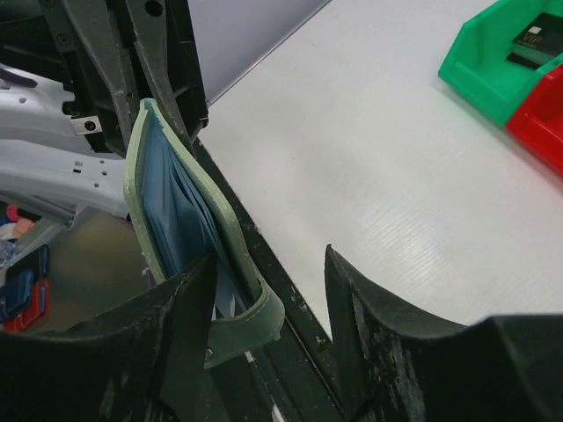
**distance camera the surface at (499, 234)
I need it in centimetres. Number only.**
37.7

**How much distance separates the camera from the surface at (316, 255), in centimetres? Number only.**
46.1

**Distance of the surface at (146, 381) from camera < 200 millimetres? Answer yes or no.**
yes

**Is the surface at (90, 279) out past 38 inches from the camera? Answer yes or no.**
no

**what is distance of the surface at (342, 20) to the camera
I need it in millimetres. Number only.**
626

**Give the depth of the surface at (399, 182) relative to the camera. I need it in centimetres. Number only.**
45.2

